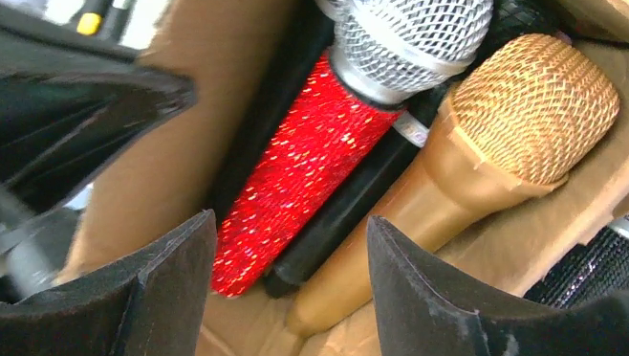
| estimated 3D distance, pixel (485, 311) to the red glitter microphone at (314, 162) (millimetres) | 128 |
| estimated 3D distance, pixel (319, 241) to pixel (471, 97) (millimetres) | 134 |
| distance pixel (604, 37) to pixel (92, 217) (millimetres) | 225 |
